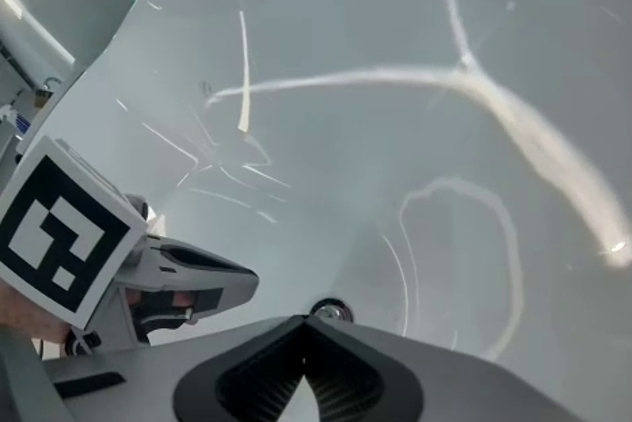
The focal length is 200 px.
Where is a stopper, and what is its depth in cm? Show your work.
Position in the image: (331, 311)
Opposite edges: (313, 305), (351, 311)
Apparent size = √((351 − 313)² + (311 − 305)²) = 38 px
True size ≈ 5.4 cm
Depth = focal length × true size ÷ apparent size = 200 × 5.4 ÷ 38 = 28.4 cm
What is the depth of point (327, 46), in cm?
16.0
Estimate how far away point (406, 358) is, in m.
0.064
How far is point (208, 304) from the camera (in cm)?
13.5
